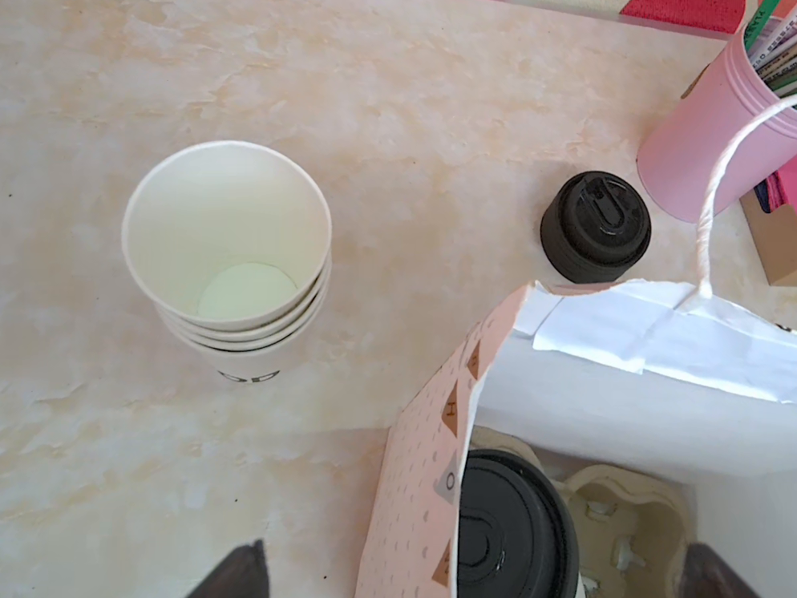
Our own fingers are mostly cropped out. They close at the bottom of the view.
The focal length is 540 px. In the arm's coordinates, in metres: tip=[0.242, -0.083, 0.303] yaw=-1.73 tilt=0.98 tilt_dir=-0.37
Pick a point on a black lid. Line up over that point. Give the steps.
Black lid: at (507, 564)
Where the gripper would land: (337, 562)
Offset right in the picture ≈ 0.052 m
Offset up in the picture ≈ -0.001 m
Picture right, in the arm's axes = (cos(yaw), sin(yaw)) = (cos(-1.73), sin(-1.73)) = (-0.159, -0.987)
Picture up, in the arm's axes = (-sin(yaw), cos(yaw)) = (0.987, -0.159)
Move = offset right * picture right + offset up * picture up = 0.052 * (-0.159, -0.987) + (-0.001) * (0.987, -0.159) = (-0.009, -0.051) m
Target = tip + move = (0.242, -0.083) + (-0.009, -0.051) = (0.233, -0.134) m
Length of the move = sqrt((-0.009)^2 + (-0.051)^2) = 0.052 m
Already lined up (within 0.02 m)? 0.052 >= 0.02, so no
